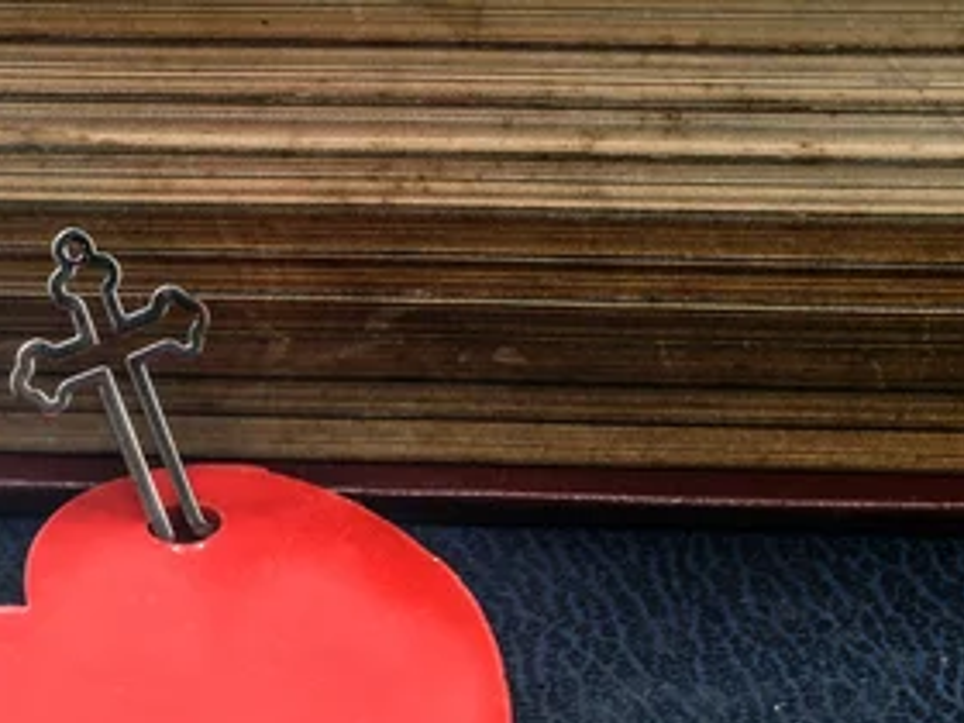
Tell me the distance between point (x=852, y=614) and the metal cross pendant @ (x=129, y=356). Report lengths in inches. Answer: 2.4 inches.
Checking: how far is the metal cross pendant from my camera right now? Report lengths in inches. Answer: 11.9 inches.
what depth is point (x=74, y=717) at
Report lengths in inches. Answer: 11.2 inches.
